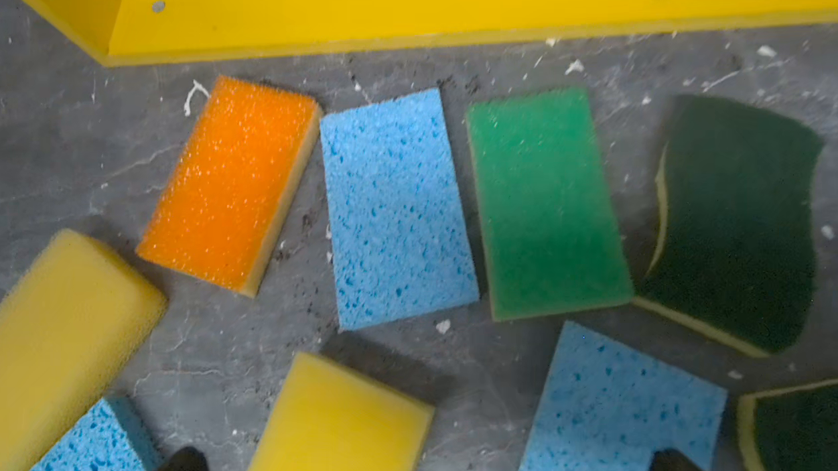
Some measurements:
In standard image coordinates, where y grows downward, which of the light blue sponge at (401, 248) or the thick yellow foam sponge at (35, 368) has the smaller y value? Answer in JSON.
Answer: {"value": "the light blue sponge"}
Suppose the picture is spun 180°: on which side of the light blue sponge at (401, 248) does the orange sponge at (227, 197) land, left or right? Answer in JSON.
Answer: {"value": "right"}
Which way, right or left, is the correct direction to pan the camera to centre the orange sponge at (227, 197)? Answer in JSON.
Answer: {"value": "left"}
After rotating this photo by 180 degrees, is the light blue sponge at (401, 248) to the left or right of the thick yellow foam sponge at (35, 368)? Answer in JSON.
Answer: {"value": "left"}
